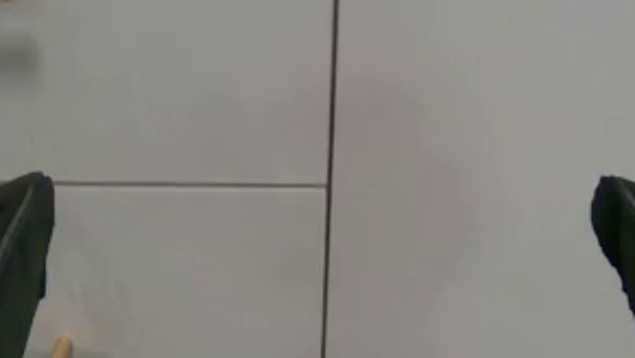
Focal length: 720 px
[request] Seen from the camera, which is farther off, the spot at pixel [585, 326] or the spot at pixel [153, 121]?
[reply] spot at pixel [585, 326]
[request] How far is the spot at pixel [398, 341] from where the picture was taken, in m? Digits only.
[reply] 0.450
[request] The spot at pixel [153, 121] is how far from the spot at pixel [529, 287], in m? Digits only.
[reply] 0.244
[request] How far apart are the spot at pixel [585, 326] and the spot at pixel [90, 271] in real space, point to point, in m? Digits only.
[reply] 0.309
[request] Find the distance between the spot at pixel [352, 228] and the camera. In m, please. Digits only.
[reply] 0.403
